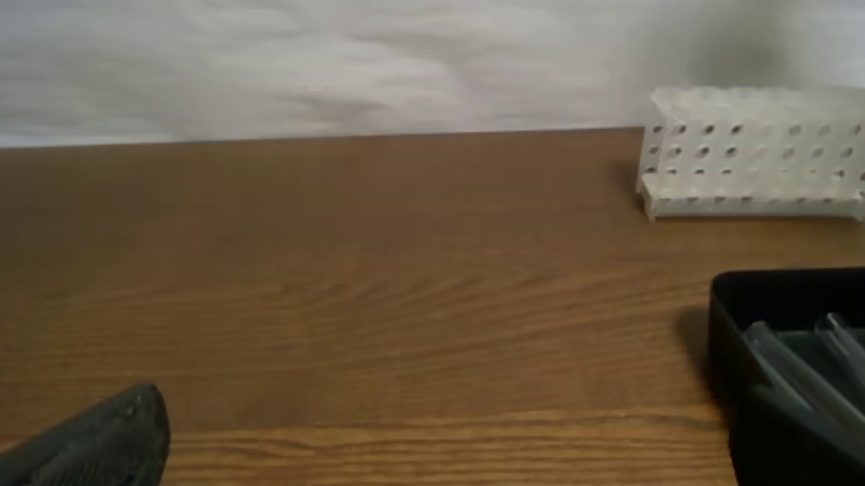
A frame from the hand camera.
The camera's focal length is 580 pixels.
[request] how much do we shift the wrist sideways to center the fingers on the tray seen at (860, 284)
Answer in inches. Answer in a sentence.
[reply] Measured left/right from the fingertips, the tray seen at (860, 284) sits 9.3 inches right.
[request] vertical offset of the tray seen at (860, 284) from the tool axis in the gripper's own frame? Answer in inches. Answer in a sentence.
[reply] In gripper coordinates, the vertical correction needed to align with the tray seen at (860, 284) is 4.9 inches down.
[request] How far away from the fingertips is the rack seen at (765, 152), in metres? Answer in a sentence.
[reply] The gap from the gripper tips to the rack seen at (765, 152) is around 0.449 metres.
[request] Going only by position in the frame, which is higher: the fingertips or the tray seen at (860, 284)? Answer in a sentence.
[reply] The tray seen at (860, 284) is higher in the frame.
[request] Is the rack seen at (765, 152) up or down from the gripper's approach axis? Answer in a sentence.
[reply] To aim directly at the rack seen at (765, 152), the end effector must shift, in its own frame, down.
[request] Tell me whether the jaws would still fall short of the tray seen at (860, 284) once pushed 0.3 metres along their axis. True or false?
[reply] false
